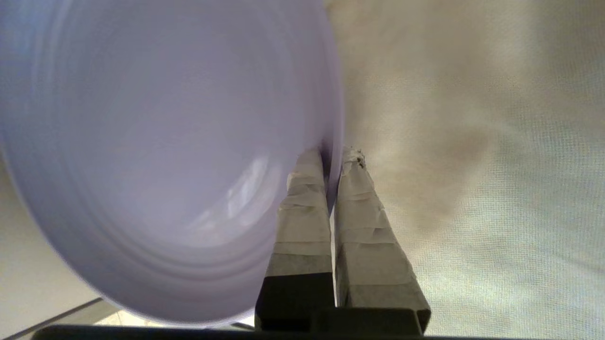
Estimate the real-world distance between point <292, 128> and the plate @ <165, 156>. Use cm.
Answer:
9.0 cm
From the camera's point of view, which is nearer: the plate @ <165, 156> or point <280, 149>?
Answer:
Point <280, 149>
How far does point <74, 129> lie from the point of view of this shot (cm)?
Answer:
18.9 cm
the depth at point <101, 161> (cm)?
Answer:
19.5 cm
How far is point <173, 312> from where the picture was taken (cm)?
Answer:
17.0 cm
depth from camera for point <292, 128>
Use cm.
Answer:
15.8 cm
